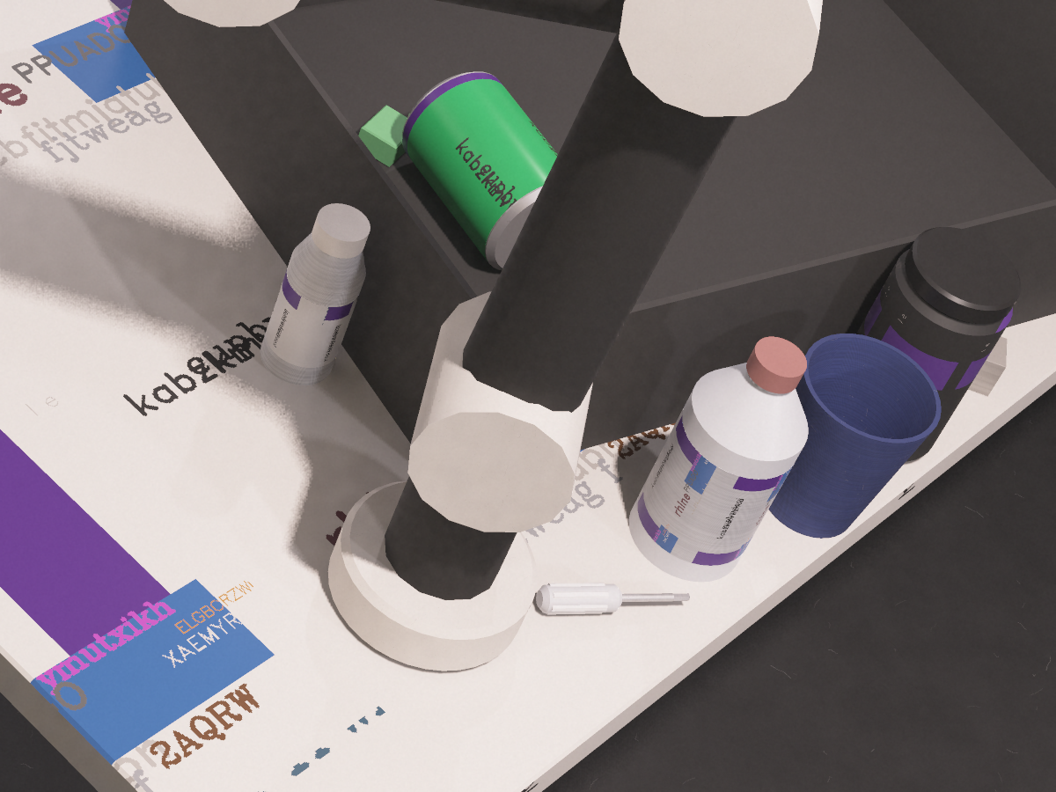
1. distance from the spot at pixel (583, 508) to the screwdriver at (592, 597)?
Around 0.3 ft, point to point.
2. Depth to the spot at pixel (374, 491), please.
I'd estimate 4.6 ft.
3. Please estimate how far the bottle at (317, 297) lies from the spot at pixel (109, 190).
The distance is about 0.6 ft.
